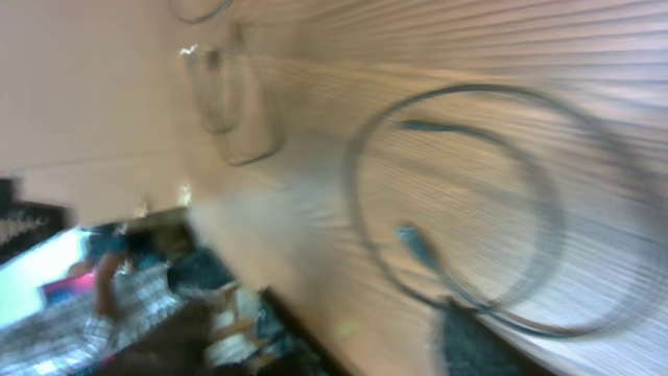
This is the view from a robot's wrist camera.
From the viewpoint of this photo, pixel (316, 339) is 0.464 m away.
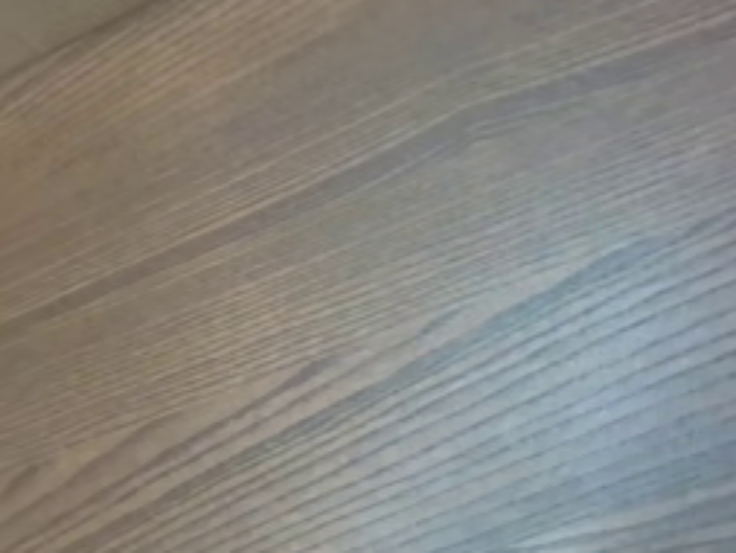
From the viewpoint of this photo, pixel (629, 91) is 0.509 m away.
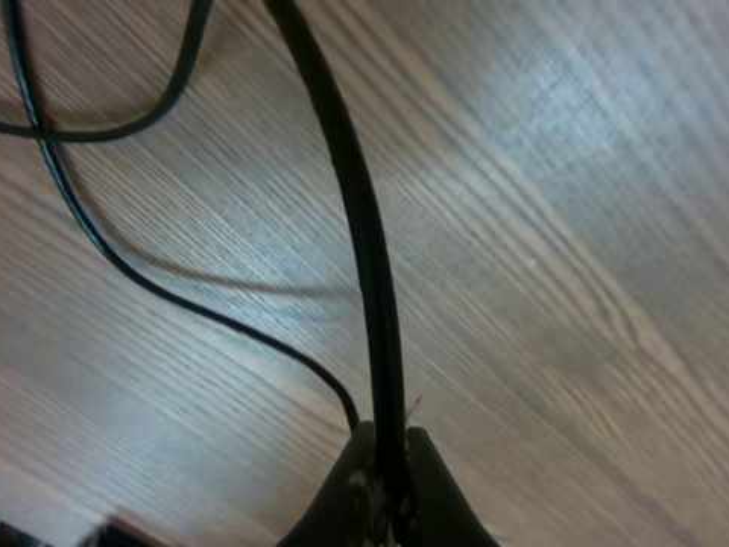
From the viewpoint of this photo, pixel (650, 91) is 0.185 m away.
